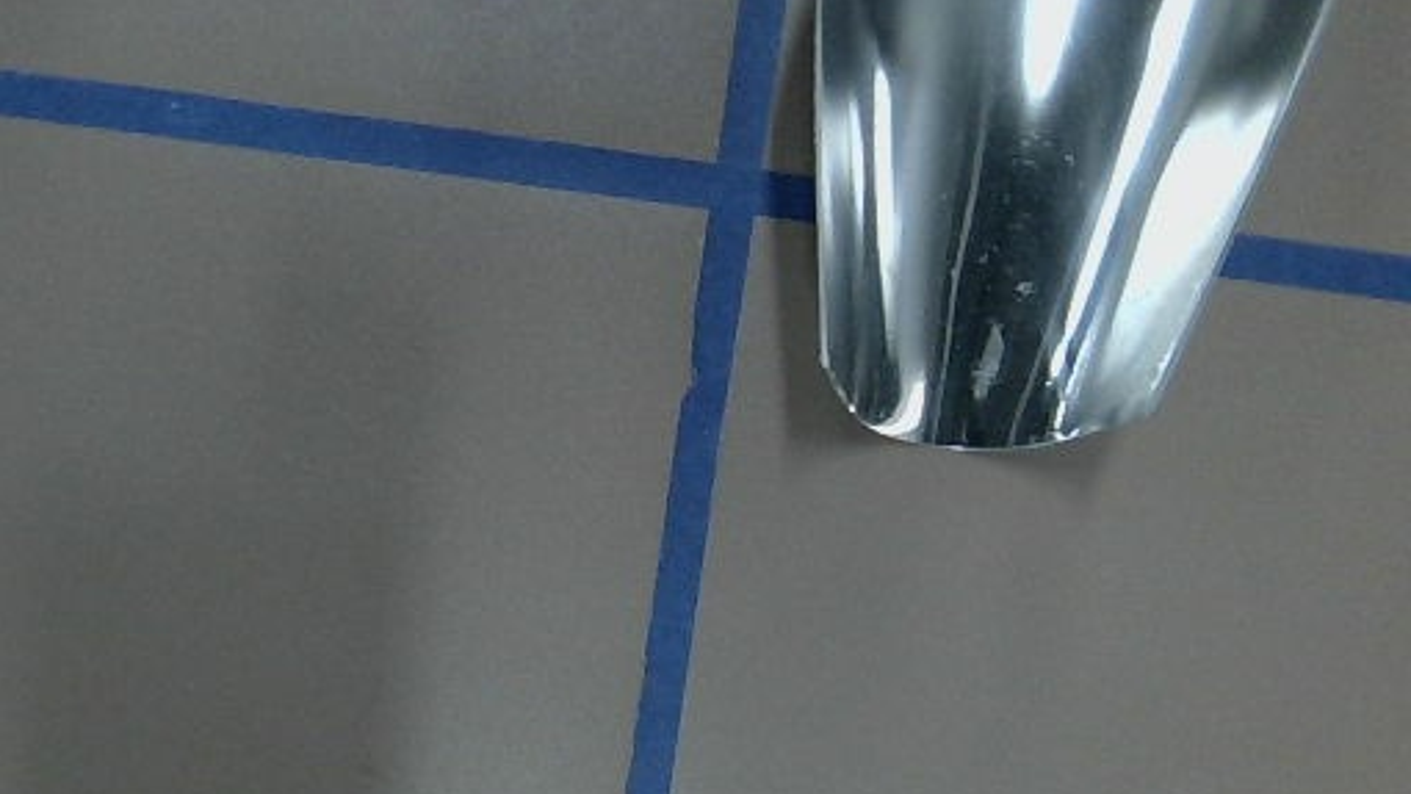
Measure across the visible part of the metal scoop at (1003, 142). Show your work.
Physical size ≈ 8.6 cm
Opposite edges: (820, 142), (1271, 142)
Size in the image = 1271 − 820 = 451 px
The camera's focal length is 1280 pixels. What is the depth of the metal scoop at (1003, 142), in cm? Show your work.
Distance = focal length × physical size / size in the image = 1280 × 8.6 / 451 = 24.4 cm
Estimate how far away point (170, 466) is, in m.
0.285
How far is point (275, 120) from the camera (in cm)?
28.0
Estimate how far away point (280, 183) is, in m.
0.281
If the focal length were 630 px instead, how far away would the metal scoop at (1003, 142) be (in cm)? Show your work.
Distance = focal length × physical size / size in the image = 630 × 8.6 / 451 = 12.0 cm
